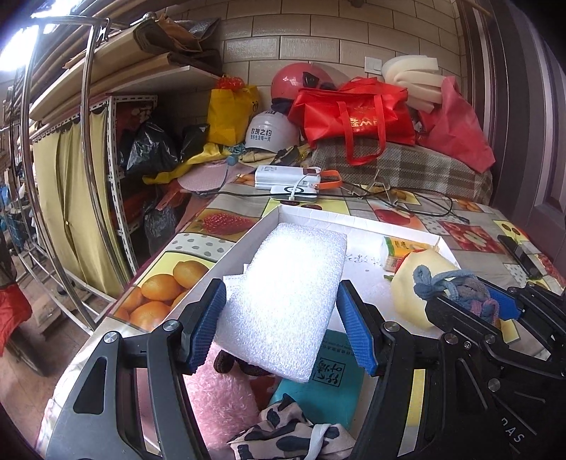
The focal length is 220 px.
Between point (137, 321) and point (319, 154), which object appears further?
point (319, 154)

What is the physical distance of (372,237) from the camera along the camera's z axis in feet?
0.891

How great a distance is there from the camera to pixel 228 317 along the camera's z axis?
0.097 meters

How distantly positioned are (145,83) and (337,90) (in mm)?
702

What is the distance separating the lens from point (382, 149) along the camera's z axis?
54.8 cm

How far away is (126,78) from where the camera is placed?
0.430 metres

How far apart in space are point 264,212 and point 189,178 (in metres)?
0.514

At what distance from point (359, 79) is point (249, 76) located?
1.712 ft

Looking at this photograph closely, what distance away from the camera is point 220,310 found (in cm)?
10.0

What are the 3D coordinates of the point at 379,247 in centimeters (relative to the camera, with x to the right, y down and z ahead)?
(13.2, 2.1, 27.0)

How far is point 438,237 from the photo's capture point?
0.786ft

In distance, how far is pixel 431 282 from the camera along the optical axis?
11.3 centimetres

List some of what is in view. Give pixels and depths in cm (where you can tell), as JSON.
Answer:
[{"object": "brick-tiled wall", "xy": [318, 32]}, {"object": "table", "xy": [219, 222], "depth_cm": 32.9}]

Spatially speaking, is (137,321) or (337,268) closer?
(337,268)

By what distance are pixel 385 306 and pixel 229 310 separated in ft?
0.537

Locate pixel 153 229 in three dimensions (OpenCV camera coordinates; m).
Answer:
(-0.523, -0.009, 0.796)

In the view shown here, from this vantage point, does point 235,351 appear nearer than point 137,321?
Yes

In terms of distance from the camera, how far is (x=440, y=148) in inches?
22.45
